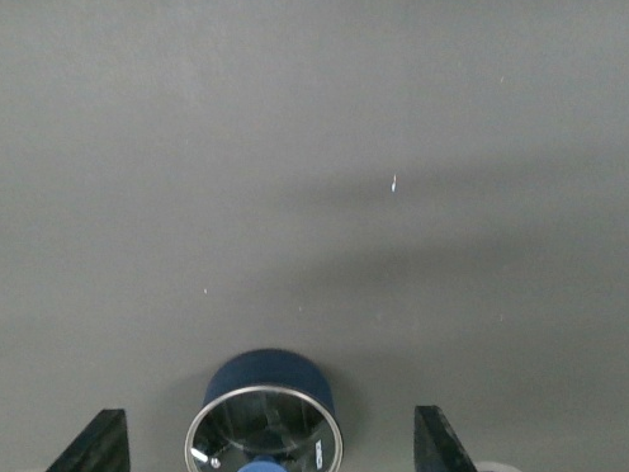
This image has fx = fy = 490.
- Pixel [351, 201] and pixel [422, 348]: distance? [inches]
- About 8.1 in.
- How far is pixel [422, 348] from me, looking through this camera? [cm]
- About 59.5 cm.
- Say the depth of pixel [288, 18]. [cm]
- About 47.8 cm.
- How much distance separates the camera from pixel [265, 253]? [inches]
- About 21.6 in.
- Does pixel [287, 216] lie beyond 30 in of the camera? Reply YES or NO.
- NO.
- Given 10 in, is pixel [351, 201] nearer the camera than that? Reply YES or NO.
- NO.
